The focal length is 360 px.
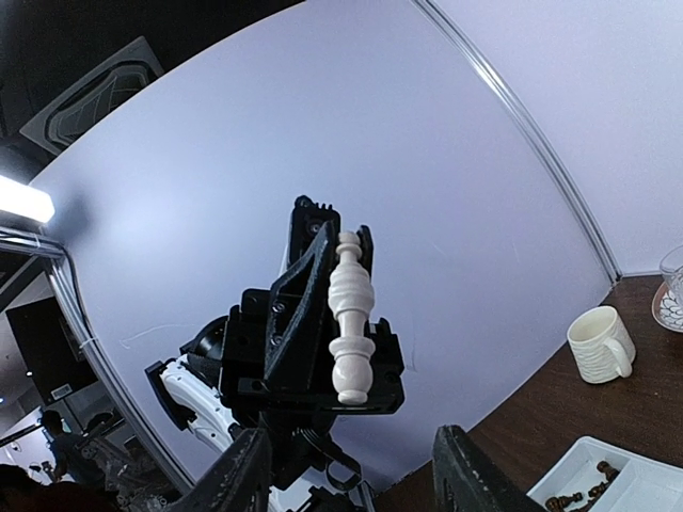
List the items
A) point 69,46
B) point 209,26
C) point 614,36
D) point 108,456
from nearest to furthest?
point 614,36
point 108,456
point 69,46
point 209,26

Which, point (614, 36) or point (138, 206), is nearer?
point (614, 36)

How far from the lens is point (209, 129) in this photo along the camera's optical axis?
2.090ft

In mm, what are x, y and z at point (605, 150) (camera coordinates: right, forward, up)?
(512, 570, 202)

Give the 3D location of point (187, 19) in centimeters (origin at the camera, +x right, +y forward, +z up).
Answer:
(-87.9, 157.7, 128.7)

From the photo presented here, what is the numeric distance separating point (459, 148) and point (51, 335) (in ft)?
3.142

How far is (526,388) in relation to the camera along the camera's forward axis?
0.573m

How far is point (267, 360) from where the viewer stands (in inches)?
6.64

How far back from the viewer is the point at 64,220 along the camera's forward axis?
581 millimetres

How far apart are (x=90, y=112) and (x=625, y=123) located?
2.387m

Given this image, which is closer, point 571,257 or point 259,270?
point 259,270

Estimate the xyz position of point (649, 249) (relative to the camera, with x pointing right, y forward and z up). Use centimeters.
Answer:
(63.2, 57.3, 0.9)

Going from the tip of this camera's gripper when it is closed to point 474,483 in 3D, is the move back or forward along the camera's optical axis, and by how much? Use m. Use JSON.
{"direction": "back", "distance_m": 0.028}

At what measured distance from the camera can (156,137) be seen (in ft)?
2.042

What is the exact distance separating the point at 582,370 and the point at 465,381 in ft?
0.773

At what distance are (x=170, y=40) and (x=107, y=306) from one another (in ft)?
5.672

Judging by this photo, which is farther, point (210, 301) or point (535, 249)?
point (535, 249)

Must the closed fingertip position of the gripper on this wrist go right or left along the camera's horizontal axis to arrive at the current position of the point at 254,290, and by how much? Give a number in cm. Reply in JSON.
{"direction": "left", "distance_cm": 5.6}

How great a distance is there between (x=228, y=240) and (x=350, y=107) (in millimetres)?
347

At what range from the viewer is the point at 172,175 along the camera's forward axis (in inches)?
24.40

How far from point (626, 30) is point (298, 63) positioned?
623 millimetres

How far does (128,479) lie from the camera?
664 mm

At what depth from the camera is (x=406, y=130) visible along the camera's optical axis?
0.687m

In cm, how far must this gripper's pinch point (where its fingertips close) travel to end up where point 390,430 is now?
59.9

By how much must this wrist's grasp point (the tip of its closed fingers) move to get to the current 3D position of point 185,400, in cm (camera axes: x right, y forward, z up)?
(-20.0, 29.9, -12.7)

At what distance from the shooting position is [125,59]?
1.532m

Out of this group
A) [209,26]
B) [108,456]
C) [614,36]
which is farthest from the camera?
[209,26]
